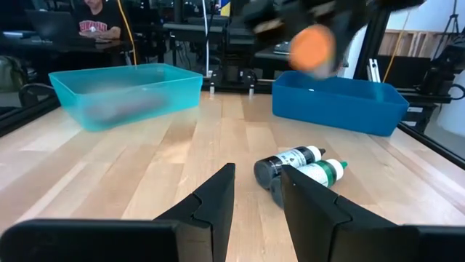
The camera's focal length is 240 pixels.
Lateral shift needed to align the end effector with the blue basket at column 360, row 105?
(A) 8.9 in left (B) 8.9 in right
(B)

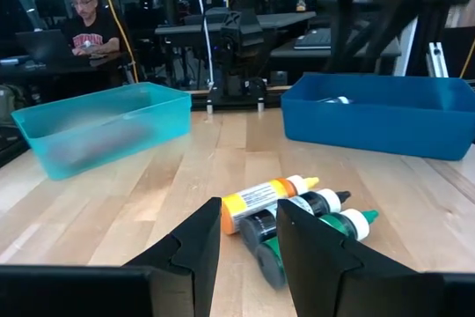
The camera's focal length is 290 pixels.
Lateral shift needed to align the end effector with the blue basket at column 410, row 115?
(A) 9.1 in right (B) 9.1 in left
(A)

